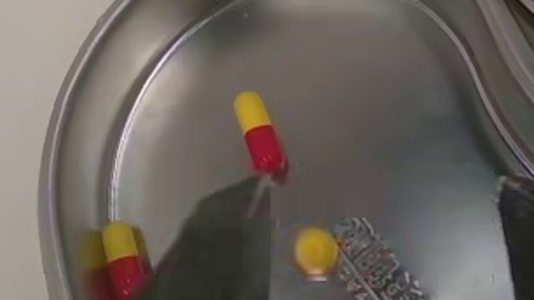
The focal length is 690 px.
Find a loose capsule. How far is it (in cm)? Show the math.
Location: (318, 252)
Edge pixels: (316, 227), (316, 279)
Size in the image = 279 - 227 = 52 px
True size ≈ 1.2 cm
Distance from the camera = focal length * true size / size in the image = 690 * 1.2 / 52 = 15.9 cm
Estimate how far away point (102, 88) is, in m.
0.173
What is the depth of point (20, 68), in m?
0.188
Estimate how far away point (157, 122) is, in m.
0.176
